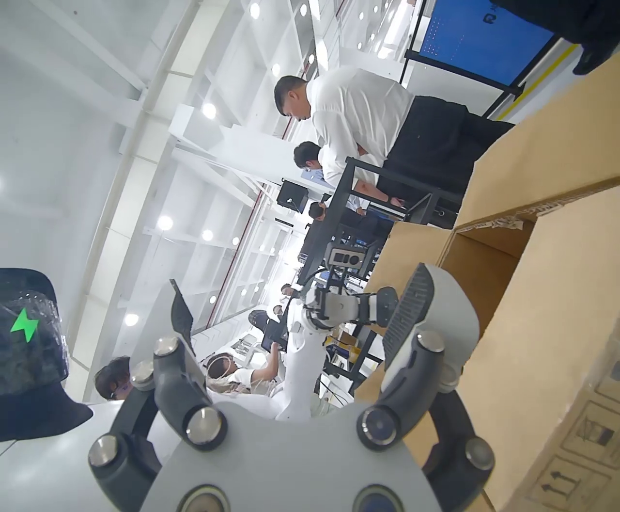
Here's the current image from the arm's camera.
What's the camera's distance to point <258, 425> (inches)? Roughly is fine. I'd estimate 2 inches.
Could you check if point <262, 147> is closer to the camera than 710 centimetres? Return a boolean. true
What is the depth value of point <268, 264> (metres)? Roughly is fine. It's roughly 6.62 metres from the lens.
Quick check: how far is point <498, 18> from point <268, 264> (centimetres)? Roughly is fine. The distance is about 606 centimetres.
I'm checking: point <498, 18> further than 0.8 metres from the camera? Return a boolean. true
